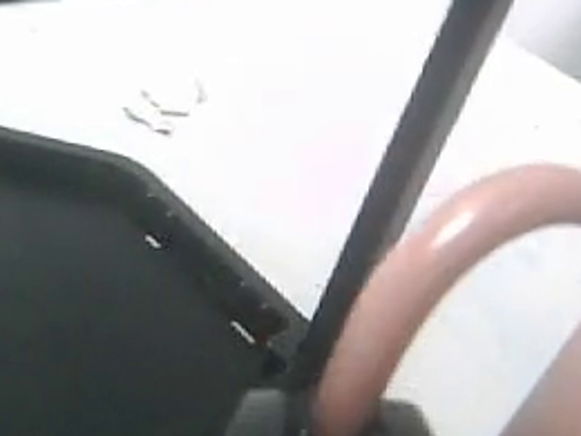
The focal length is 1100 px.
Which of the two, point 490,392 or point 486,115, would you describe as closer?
point 490,392

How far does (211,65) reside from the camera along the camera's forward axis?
0.470 m

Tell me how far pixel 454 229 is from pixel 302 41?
0.416 meters

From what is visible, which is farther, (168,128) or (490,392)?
(168,128)

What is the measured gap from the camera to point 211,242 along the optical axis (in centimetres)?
33.5

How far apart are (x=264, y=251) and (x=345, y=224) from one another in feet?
0.133

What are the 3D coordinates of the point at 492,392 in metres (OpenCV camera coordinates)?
(0.066, 0.057, 0.360)

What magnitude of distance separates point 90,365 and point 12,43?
186 mm

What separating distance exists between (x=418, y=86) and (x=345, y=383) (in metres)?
0.158

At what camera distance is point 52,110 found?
407 mm

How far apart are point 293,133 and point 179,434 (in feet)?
0.645

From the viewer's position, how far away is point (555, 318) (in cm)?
40.4

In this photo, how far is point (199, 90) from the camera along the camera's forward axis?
17.73 inches

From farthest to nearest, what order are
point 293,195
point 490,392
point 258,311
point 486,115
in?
point 486,115 → point 293,195 → point 490,392 → point 258,311

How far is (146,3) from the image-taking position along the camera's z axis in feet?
1.633

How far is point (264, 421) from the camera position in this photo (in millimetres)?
107

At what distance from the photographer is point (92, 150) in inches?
13.85

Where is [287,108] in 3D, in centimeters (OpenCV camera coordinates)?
(-0.1, -4.6, 46.1)

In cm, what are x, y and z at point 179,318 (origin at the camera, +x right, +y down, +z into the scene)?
(-3.2, 2.9, 31.9)

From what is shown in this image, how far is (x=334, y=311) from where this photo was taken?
29.4 centimetres

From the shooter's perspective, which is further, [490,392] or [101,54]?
[101,54]

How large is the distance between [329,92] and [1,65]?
141mm

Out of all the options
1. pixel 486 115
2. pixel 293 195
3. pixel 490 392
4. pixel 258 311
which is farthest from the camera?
pixel 486 115
